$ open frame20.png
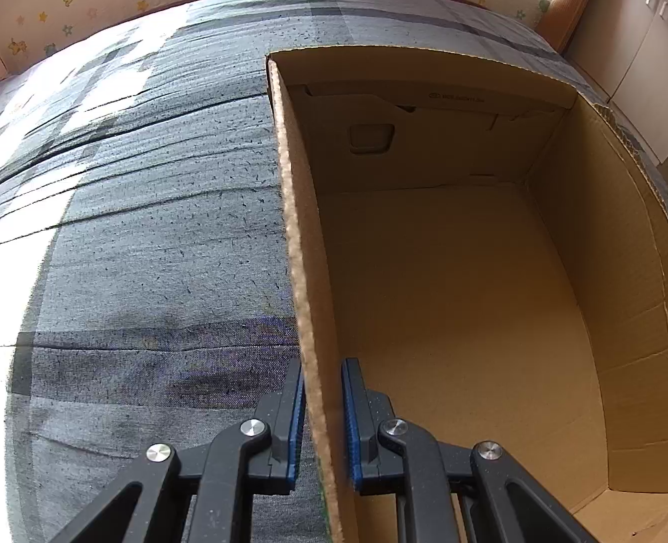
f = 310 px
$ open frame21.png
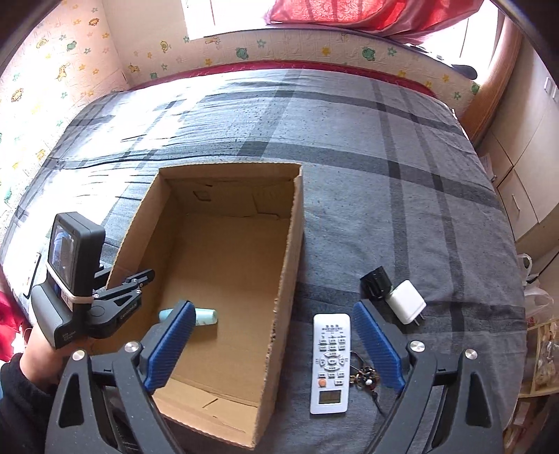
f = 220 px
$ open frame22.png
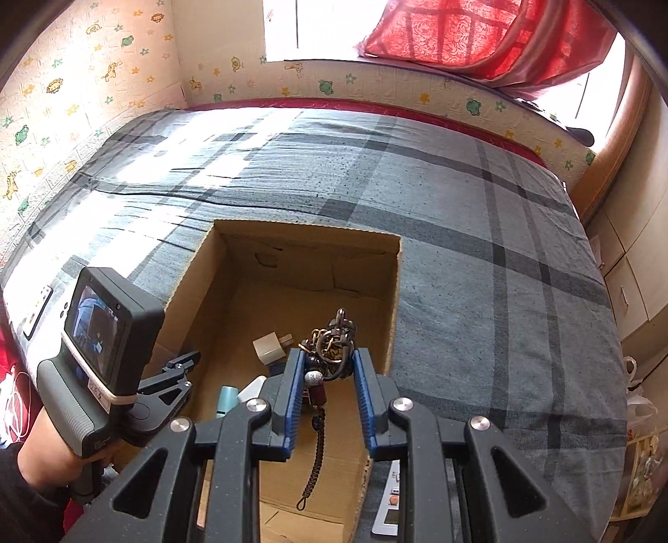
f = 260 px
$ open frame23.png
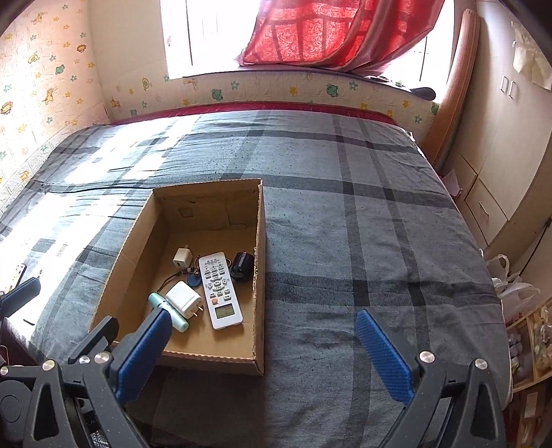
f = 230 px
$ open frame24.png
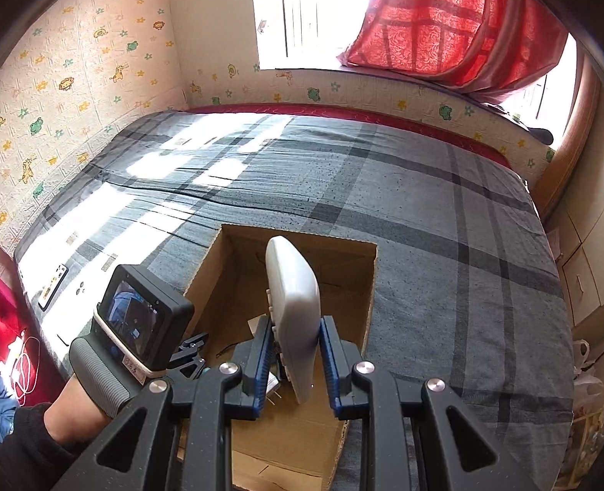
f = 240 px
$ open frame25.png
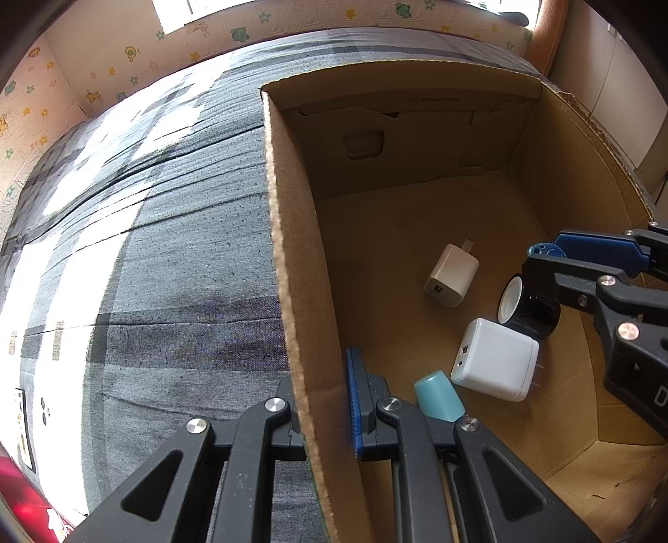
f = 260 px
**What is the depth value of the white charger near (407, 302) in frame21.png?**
about 24.6 centimetres

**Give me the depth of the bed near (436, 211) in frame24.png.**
about 49.1 centimetres

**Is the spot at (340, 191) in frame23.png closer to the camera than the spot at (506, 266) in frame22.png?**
no

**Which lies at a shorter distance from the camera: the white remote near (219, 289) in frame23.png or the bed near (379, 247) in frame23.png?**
the white remote

